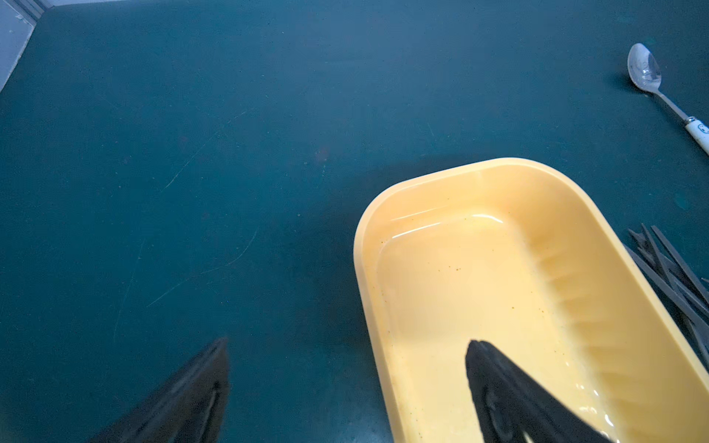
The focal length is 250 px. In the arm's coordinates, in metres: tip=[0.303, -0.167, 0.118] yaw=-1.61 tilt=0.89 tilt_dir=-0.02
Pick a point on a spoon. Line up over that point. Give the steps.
Spoon: pixel (643, 69)
Going straight down, the gripper lands at: (356, 346)
Gap right in the image ≈ 0.328 m
Gap up in the image ≈ 0.260 m
Image right, in the arm's axes = (cos(yaw), sin(yaw)) = (cos(-1.61), sin(-1.61)) = (-0.039, -0.999)
Image up, in the arm's axes = (-sin(yaw), cos(yaw)) = (0.999, -0.039)
Move = gap right * image right + gap up * image up = 0.328 * (-0.039, -0.999) + 0.260 * (0.999, -0.039) = (0.247, -0.338) m
New position = tip + move = (0.303, -0.167) + (0.247, -0.338) = (0.550, -0.505) m
Distance to move = sqrt(0.247^2 + (-0.338)^2) = 0.419 m
Already lined up (within 0.02 m)? 0.419 >= 0.02, so no
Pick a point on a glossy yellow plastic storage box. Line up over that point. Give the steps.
Glossy yellow plastic storage box: pixel (491, 256)
Going straight down, the gripper lands at: (356, 346)
Gap right in the image ≈ 0.119 m
Gap up in the image ≈ 0.066 m
Image right, in the arm's axes = (cos(yaw), sin(yaw)) = (cos(-1.61), sin(-1.61)) = (-0.039, -0.999)
Image up, in the arm's axes = (-sin(yaw), cos(yaw)) = (0.999, -0.039)
Move = gap right * image right + gap up * image up = 0.119 * (-0.039, -0.999) + 0.066 * (0.999, -0.039) = (0.061, -0.121) m
New position = tip + move = (0.303, -0.167) + (0.061, -0.121) = (0.364, -0.288) m
Distance to move = sqrt(0.061^2 + (-0.121)^2) = 0.136 m
Already lined up (within 0.02 m)? 0.136 >= 0.02, so no
